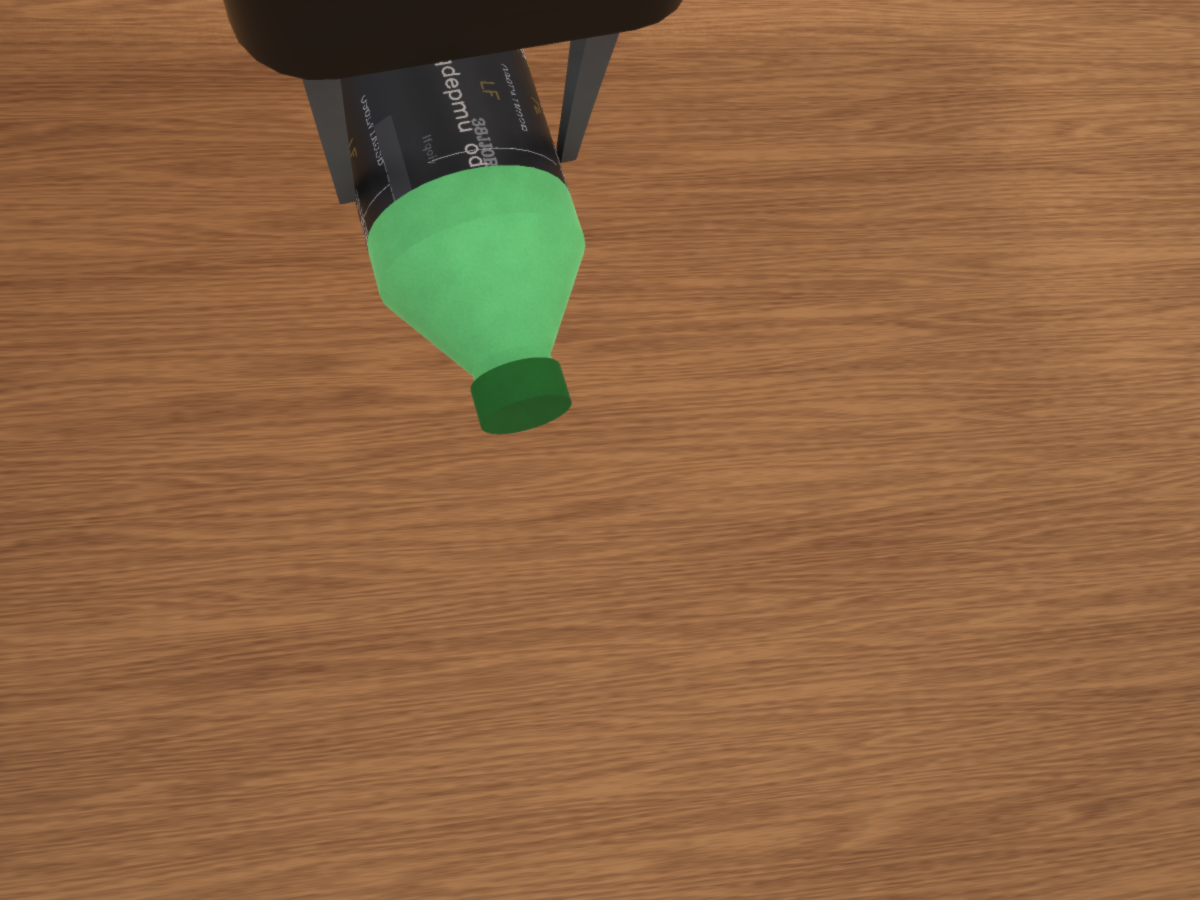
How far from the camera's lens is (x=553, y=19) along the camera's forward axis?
27.3 centimetres

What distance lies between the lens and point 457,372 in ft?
4.009

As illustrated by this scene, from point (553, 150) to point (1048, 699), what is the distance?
1024 mm

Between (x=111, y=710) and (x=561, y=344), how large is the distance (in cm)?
58.5

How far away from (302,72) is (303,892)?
942mm

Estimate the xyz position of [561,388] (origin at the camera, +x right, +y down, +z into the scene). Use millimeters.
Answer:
(-12, -19, 352)

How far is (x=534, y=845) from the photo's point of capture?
42.50 inches

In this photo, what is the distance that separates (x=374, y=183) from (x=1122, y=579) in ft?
3.702

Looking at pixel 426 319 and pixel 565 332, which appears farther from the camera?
pixel 565 332

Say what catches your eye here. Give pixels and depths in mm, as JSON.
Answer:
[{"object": "bottle", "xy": [470, 223], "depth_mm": 339}]

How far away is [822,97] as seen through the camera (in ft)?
4.597

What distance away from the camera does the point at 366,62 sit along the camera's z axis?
26.7cm

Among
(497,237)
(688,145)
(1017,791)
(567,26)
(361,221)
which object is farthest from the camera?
(688,145)

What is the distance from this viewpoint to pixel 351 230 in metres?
1.259

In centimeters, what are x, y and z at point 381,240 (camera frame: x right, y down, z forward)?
(-6.9, -6.6, 35.4)

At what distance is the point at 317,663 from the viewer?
110.6 centimetres

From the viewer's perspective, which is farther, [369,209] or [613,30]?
[369,209]

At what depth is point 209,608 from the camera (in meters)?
1.109
